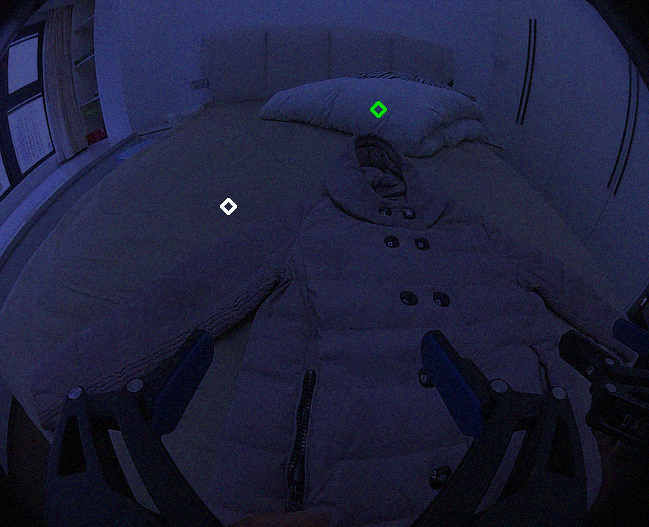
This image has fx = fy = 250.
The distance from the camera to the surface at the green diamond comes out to 661 millimeters.
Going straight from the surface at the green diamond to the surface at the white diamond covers 553 millimeters.
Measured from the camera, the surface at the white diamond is 481 millimeters away.
